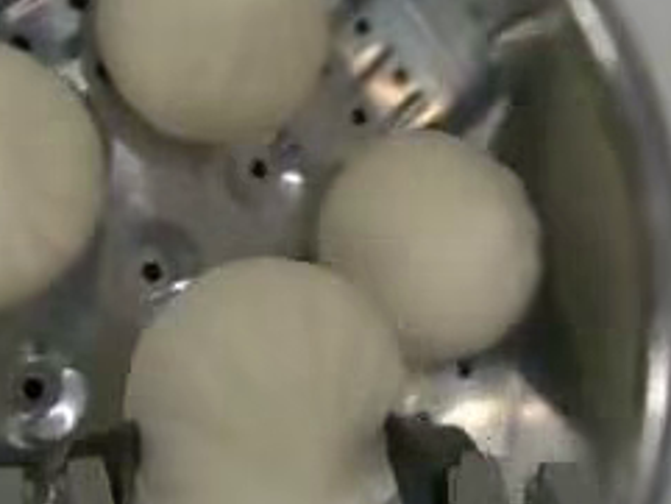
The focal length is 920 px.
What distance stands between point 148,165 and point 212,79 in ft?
0.145

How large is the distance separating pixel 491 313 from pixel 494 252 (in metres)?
0.019

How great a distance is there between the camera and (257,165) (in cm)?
30.8

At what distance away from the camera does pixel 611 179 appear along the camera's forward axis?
0.305 meters

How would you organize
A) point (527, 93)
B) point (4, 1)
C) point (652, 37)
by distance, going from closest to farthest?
1. point (4, 1)
2. point (527, 93)
3. point (652, 37)

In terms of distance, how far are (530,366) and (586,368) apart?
0.061 feet

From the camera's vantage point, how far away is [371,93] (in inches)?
12.89

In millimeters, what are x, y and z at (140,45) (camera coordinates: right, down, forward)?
(-57, -60, 260)

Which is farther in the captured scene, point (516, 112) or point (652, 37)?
point (652, 37)

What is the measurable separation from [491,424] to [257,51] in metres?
0.143

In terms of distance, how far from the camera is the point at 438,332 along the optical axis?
286 millimetres

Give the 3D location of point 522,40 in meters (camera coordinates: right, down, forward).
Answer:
(0.060, -0.070, 0.310)

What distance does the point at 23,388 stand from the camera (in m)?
0.265

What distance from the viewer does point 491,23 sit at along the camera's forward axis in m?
0.314

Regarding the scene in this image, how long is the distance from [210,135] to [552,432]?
0.146 metres

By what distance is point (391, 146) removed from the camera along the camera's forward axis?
299 millimetres

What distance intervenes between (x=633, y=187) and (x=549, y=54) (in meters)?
0.050

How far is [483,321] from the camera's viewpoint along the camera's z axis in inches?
11.34

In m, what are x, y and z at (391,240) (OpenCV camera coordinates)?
(0.016, -0.004, 0.282)

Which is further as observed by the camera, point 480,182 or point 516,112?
point 516,112

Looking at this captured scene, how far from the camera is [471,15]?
31.7cm

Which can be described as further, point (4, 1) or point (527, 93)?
point (527, 93)

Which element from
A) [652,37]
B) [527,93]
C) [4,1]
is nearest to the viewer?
[4,1]
